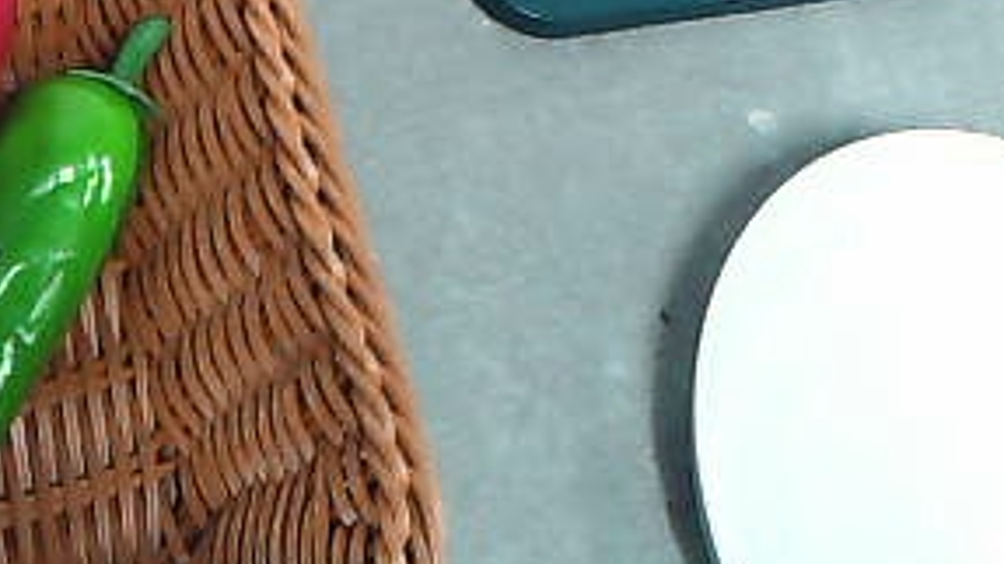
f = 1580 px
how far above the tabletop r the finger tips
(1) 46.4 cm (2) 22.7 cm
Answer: (2)
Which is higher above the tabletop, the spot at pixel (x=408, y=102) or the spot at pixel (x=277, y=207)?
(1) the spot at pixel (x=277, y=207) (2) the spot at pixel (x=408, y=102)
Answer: (1)
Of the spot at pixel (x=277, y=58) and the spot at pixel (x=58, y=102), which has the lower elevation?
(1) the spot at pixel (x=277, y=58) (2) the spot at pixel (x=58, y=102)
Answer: (2)
